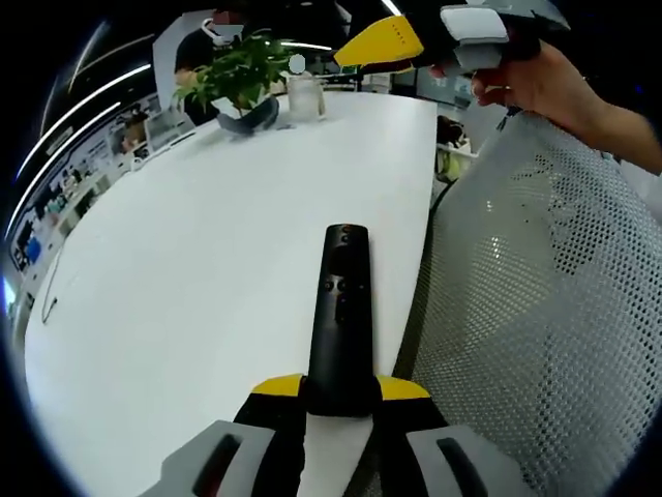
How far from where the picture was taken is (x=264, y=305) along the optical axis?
162 millimetres

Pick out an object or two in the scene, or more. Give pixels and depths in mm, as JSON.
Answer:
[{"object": "white table", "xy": [207, 238], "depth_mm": 214}, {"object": "black remote control", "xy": [338, 311], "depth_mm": 123}]

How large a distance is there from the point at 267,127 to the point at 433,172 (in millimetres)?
450

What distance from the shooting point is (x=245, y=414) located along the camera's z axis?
0.063 meters

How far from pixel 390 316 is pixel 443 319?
4.2 cm

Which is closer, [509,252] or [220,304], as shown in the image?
[509,252]

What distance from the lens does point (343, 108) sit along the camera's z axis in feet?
2.133

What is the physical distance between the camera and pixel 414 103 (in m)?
0.855

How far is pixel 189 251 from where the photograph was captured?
0.664 ft

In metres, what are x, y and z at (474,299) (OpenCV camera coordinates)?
(0.094, 0.024, 0.136)

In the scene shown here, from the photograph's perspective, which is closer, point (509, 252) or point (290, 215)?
point (509, 252)

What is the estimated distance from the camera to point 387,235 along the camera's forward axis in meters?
0.209

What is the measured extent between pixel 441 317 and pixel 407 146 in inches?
14.02

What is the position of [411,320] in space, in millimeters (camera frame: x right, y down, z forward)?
(56, 44, 170)

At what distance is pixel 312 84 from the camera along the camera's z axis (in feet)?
1.367

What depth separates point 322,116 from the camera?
518mm

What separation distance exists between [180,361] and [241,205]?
0.197 metres
